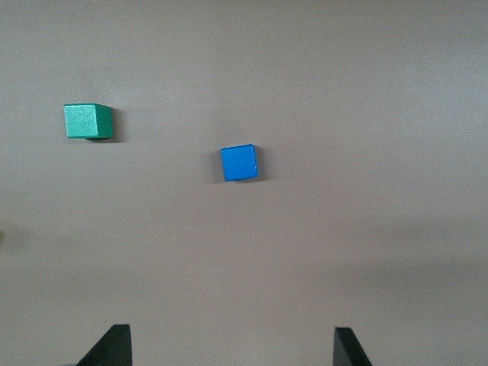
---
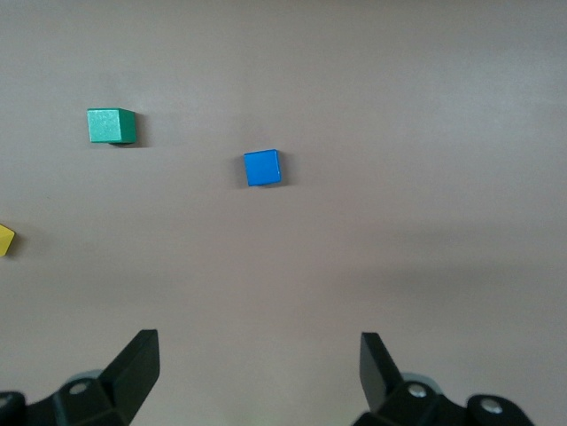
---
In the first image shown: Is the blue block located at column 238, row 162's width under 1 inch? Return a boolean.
false
